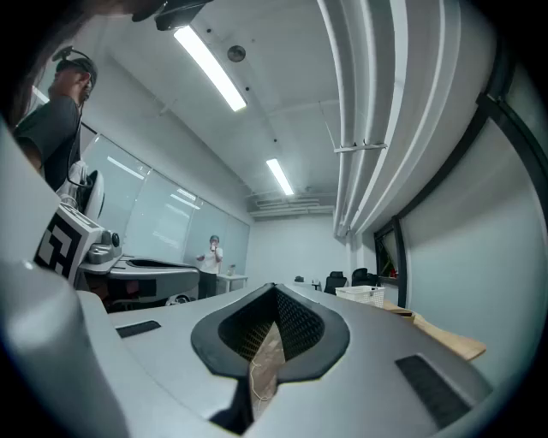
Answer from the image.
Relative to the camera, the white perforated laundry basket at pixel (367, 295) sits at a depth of 74.7 cm.
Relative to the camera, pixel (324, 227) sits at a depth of 379.4 cm.
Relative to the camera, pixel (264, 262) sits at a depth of 396.4 cm.
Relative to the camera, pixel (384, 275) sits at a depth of 192.2 cm.
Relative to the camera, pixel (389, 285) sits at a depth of 158.2 cm.
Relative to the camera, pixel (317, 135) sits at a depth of 207.4 cm.
